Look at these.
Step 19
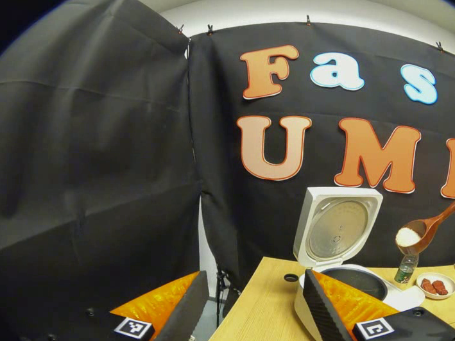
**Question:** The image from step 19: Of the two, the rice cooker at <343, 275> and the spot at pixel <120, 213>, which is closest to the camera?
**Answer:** rice cooker at <343, 275>

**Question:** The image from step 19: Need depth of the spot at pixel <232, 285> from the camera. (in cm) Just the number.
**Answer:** 113.5

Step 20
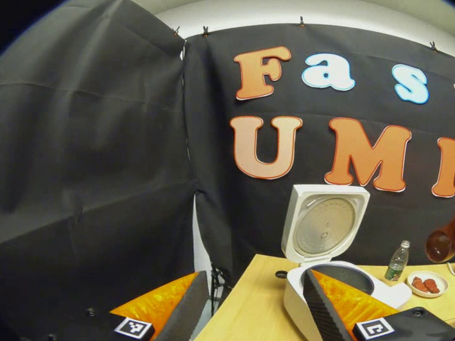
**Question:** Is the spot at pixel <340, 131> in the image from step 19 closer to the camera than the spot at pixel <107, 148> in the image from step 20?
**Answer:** Nope

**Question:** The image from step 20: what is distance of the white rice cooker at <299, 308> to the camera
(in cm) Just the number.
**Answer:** 35.2

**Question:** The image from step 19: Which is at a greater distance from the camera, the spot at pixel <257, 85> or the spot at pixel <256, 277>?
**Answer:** spot at pixel <257, 85>

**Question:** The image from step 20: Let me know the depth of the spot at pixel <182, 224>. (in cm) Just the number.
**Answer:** 97.4

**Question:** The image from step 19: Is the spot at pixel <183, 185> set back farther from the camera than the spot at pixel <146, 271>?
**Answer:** Yep

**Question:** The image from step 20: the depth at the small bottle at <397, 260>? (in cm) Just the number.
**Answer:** 43.9

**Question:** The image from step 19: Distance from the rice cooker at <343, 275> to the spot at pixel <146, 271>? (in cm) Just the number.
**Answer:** 69.2

